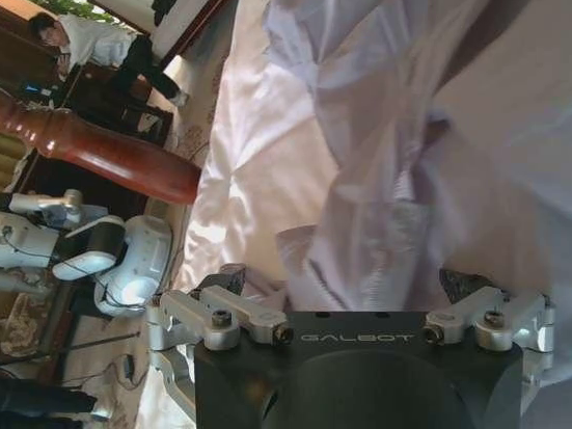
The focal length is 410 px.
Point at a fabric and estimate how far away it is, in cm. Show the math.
Pixel: (103, 44)
Edges: (70, 41), (134, 37)
Size in pixels = sqrt((134 - 70)^2 + (41 - 37)^2) = 64 px
Physical size: about 49.2 cm
Distance = focal length * physical size / size in pixels = 410 * 49.2 / 64 = 315.2 cm
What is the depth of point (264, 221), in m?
0.446
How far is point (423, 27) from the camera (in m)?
0.330
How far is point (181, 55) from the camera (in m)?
4.311
